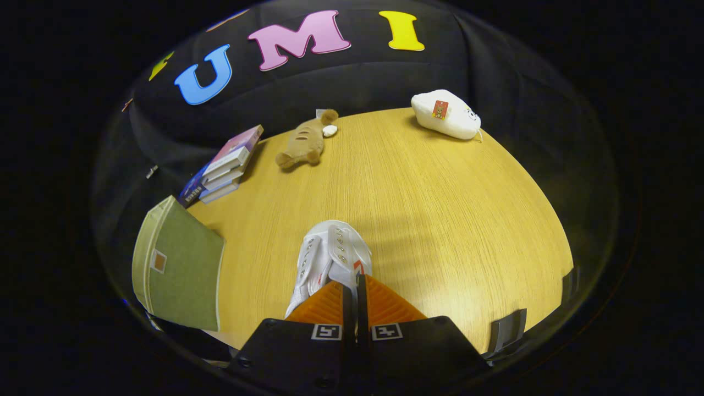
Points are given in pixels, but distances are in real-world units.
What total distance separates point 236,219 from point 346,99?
1.998ft

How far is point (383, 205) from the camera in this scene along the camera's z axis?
29.3 cm

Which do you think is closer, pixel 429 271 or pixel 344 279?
pixel 344 279

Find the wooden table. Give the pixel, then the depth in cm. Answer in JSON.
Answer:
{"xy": [439, 209], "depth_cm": 26.3}

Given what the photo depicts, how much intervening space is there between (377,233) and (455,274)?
13.0 centimetres

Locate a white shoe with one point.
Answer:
(329, 256)

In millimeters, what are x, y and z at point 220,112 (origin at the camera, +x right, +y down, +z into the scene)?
(-612, -477, 525)

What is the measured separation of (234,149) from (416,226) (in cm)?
54.1

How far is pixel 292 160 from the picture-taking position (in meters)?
0.41

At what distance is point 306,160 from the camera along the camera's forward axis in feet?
1.46

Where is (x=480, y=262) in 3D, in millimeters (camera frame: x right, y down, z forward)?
(165, 88, 189)

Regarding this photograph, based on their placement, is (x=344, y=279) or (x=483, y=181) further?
(x=483, y=181)

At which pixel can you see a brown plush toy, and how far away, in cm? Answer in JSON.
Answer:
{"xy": [305, 144], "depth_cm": 40.4}

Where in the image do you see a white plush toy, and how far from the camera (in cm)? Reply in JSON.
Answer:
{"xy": [445, 114], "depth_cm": 30.2}

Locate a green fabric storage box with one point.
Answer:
[179, 271]

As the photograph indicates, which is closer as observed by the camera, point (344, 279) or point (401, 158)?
point (344, 279)

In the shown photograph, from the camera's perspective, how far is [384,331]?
0.06 m

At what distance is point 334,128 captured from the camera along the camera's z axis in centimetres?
49.6

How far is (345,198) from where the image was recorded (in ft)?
1.06

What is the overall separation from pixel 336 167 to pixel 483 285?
1.235 ft

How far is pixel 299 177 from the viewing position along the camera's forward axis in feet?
1.32

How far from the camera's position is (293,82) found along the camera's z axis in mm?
498
